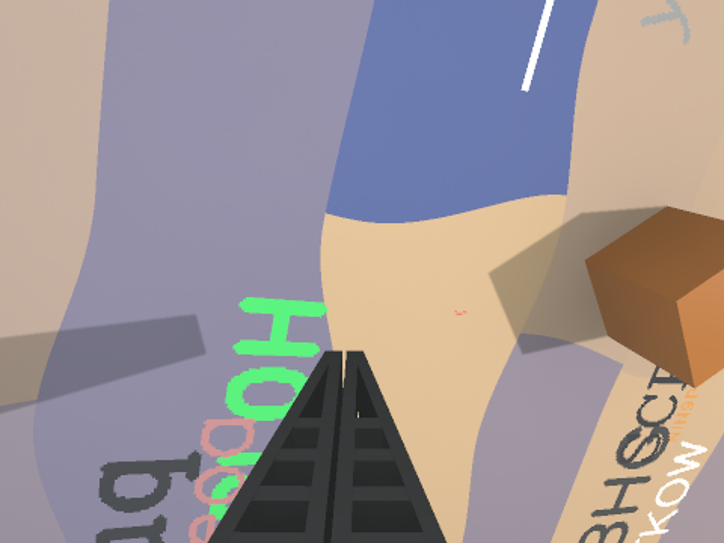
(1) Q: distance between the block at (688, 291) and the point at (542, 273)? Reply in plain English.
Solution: In the real scene, the block at (688, 291) and the point at (542, 273) are separated by 0.033m, point to point.
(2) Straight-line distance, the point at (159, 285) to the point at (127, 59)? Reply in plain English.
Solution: The direct distance between the point at (159, 285) and the point at (127, 59) works out to 0.042m.
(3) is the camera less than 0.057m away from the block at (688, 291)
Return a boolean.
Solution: False
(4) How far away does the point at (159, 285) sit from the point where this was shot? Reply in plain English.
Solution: The range from the camera to the point at (159, 285) is 0.100m.
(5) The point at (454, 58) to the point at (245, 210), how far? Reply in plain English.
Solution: The distance separating the point at (454, 58) and the point at (245, 210) is roughly 0.054m.
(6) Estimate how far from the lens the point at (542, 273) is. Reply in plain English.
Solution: Measured from the camera, the point at (542, 273) is 0.129m away.
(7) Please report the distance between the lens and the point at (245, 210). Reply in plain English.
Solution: The point at (245, 210) is at a depth of 0.100m.
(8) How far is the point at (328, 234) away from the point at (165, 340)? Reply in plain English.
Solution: The direct distance between the point at (328, 234) and the point at (165, 340) works out to 0.041m.
